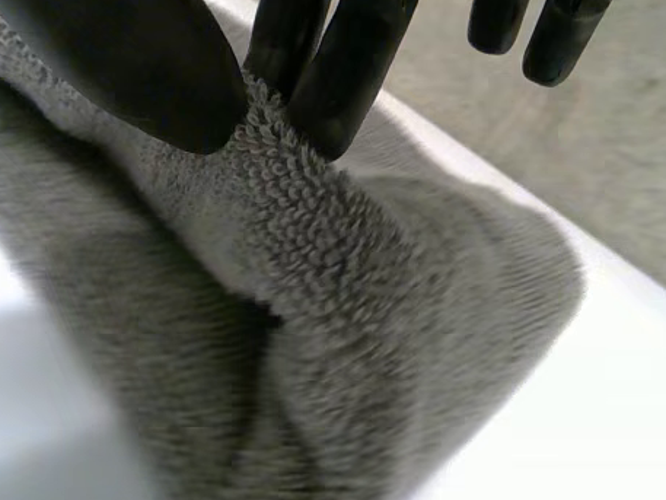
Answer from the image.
Input: Find the depth of the surface at (593, 86). In cm, please. Answer in JSON.
Output: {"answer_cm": 57.6}
Input: Say the depth of the surface at (496, 95). In cm, please. Answer in JSON.
Output: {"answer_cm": 63.2}
Input: How far from the camera would you say the surface at (512, 142) is in cm? Answer in JSON.
Output: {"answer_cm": 62.8}
Input: Depth estimate for the surface at (640, 286), please. In cm, please. Answer in JSON.
Output: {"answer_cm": 50.9}
Input: From this vantage point, how far off is the surface at (488, 175) in cm? Answer in JSON.
Output: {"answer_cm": 58.1}
Input: How far is the surface at (615, 271) from where the picture was taken in cm? Answer in JSON.
Output: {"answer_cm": 50.5}
